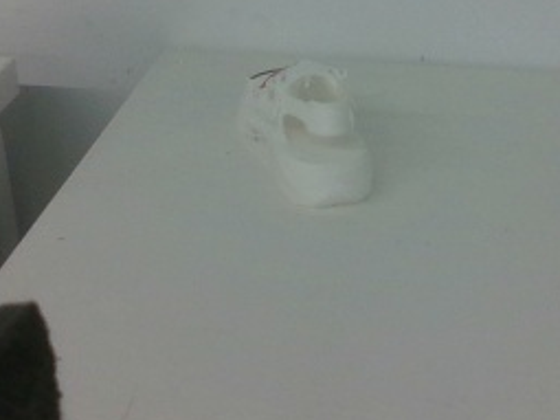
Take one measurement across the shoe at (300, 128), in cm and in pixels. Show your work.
True size ≈ 7.7 cm
Opposite edges: (282, 68), (324, 205)
Size in the image = √((324 - 282)² + (205 - 68)²) = 143 px
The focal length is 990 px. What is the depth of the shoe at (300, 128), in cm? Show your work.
Depth = focal length × true size / size in the image = 990 × 7.7 / 143 = 53.3 cm
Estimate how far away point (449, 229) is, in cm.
49.4
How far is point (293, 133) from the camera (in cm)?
52.6
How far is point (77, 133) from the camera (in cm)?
72.9
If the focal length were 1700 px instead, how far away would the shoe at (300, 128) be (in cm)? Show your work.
Depth = focal length × true size / size in the image = 1700 × 7.7 / 143 = 91.5 cm
